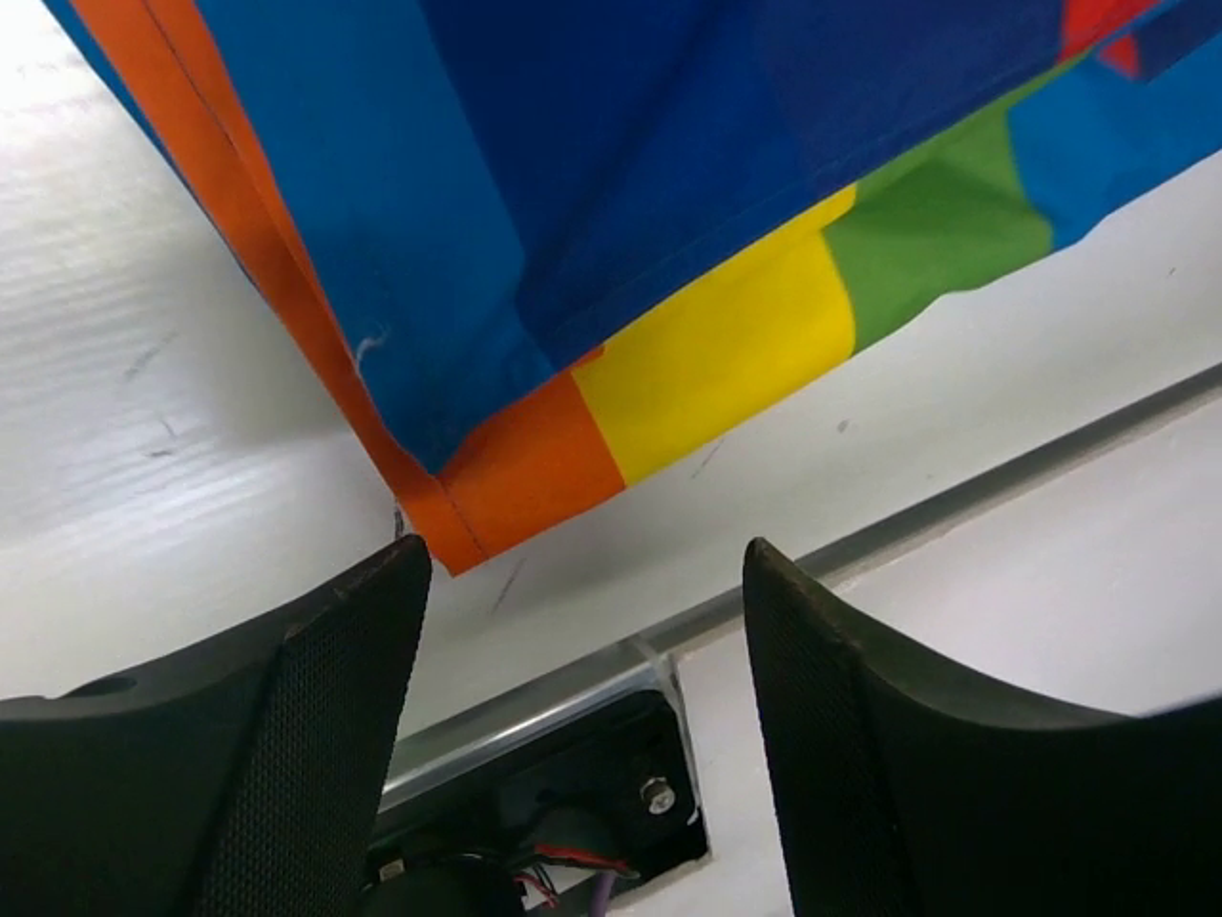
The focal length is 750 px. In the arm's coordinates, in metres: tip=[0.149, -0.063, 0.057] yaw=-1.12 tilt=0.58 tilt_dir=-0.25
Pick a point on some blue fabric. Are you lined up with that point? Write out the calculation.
Blue fabric: pixel (1138, 132)
Where the gripper would land: (534, 484)
Offset right in the image ~ 0.173 m
Offset up in the image ~ 0.075 m
Image right, in the arm's axes = (cos(yaw), sin(yaw)) = (cos(-1.12), sin(-1.12)) = (0.436, -0.900)
Image up, in the arm's axes = (-sin(yaw), cos(yaw)) = (0.900, 0.436)
Move = offset right * image right + offset up * image up = 0.173 * (0.436, -0.900) + 0.075 * (0.900, 0.436) = (0.143, -0.123) m
New position = tip + move = (0.149, -0.063) + (0.143, -0.123) = (0.292, -0.186) m
Length of the move = sqrt(0.143**2 + (-0.123)**2) = 0.189 m
Lined up (within 0.02 m)? 0.189 >= 0.02, so no
